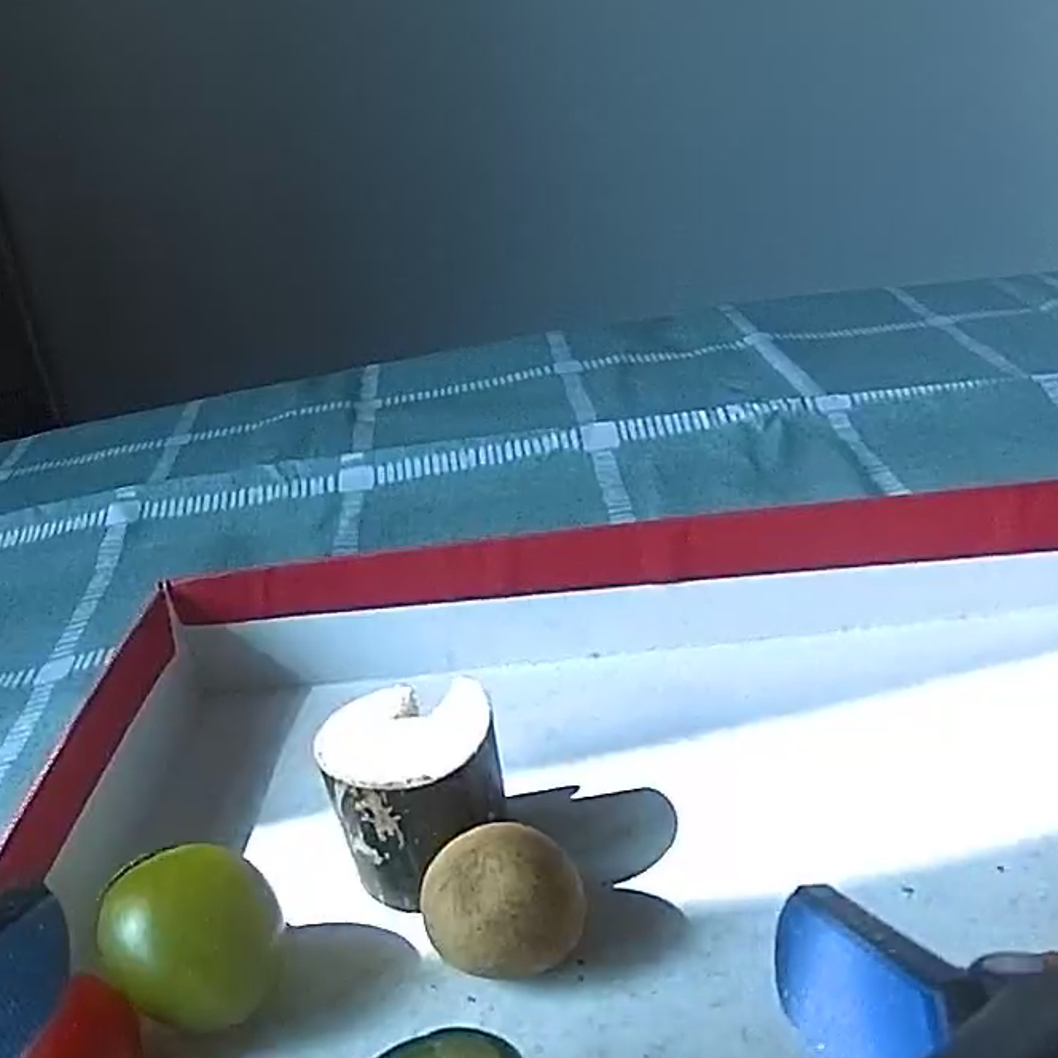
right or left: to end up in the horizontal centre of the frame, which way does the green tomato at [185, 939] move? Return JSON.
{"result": "right"}

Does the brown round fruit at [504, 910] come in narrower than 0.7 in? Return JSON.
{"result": false}

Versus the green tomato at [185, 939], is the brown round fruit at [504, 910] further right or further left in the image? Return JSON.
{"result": "right"}

